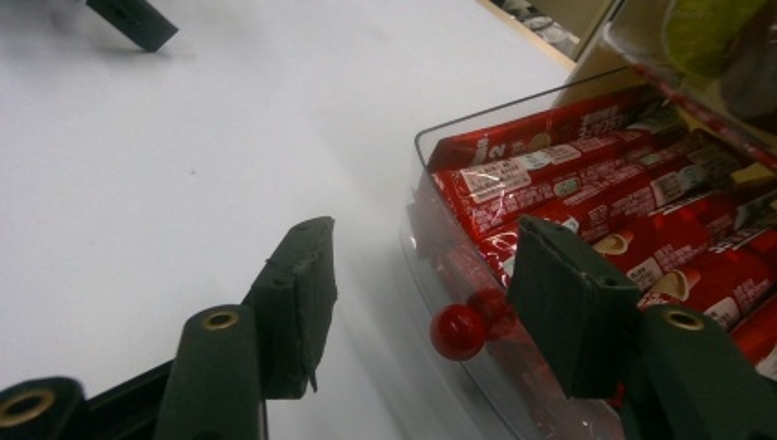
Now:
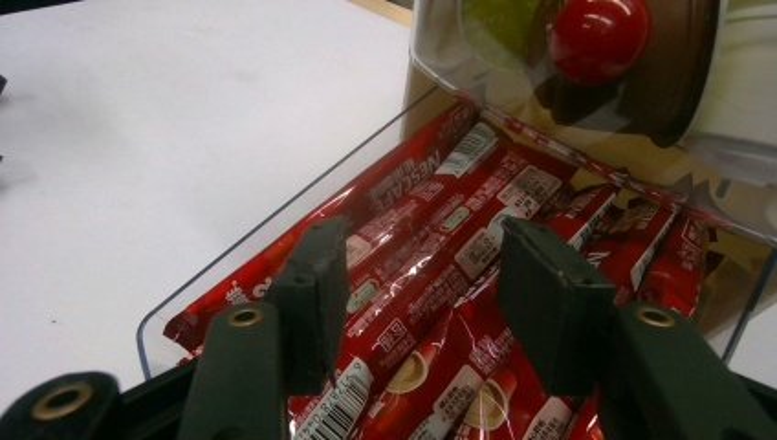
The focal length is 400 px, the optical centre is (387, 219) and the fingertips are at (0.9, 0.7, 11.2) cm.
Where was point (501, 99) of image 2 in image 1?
[692, 88]
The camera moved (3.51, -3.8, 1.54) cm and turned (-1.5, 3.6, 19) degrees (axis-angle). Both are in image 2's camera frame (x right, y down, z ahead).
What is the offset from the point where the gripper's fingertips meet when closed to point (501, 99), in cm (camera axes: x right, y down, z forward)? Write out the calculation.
Match in image 1: (692, 88)
Lens distortion: small
Corrected for the turn = (692, 88) rotated by (1.5, -3.6, -19) degrees = (600, -4)
Shift in y = -4 − 99 = -103 px
Pixels from centre = -4 − 219 = -223 px
Depth = (focal length × move down − pixels from centre × move ahead) / shift = (400 × (-3.8) − (-223) × 1.54) / (-103) = (-1520 − (-343.42)) / (-103) = -1176.58 / (-103) = 11.4 cm
Right of the camera = (x − centre x) × depth / focal length = (501 − 387) × 11.4 / 400 = 3.2 cm
Down from the camera = (y − centre y) × depth / focal length = (99 − 219) × 11.4 / 400 = -3.4 cm
From the fingertips = (right, down, depth) − fingertips = (3.2, -3.4, 11.4) − (0.9, 0.7, 11.2) = (2.3, -4.1, 0.2) cm
Would the fingertips close on that exact spot? no
